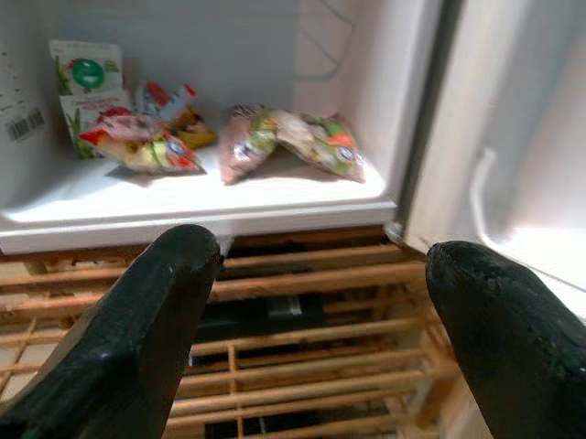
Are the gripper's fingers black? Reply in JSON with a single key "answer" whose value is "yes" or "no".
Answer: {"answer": "yes"}
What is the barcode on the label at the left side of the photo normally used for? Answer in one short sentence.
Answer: It is scanned to identify an item.
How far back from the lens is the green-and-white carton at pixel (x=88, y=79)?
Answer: 39.0 centimeters
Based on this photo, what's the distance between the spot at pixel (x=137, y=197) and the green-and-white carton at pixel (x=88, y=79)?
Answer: 15.2 centimeters
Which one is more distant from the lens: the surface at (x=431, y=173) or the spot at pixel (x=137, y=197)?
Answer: The spot at pixel (x=137, y=197)
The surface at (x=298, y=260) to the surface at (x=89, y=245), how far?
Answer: 19.0 centimeters
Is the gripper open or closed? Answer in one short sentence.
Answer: The gripper is open.
